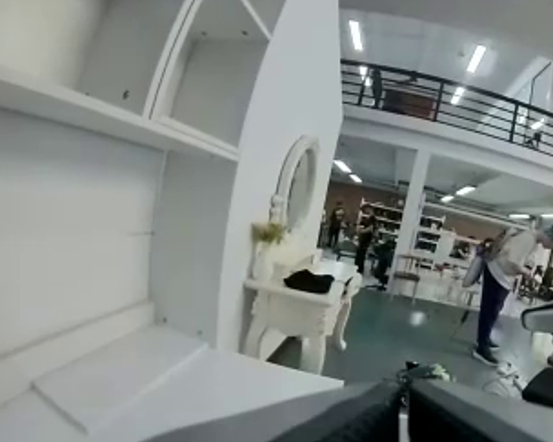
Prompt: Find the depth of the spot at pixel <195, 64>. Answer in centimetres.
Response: 76.4 cm

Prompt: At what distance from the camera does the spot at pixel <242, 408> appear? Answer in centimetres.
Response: 53.8 cm

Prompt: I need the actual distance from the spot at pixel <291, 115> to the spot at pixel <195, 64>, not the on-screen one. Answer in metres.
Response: 0.807 m

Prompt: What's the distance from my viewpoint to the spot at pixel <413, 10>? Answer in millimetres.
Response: 3750 mm

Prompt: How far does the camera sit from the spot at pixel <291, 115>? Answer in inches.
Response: 58.9 in

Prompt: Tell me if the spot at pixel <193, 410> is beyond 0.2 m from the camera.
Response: yes

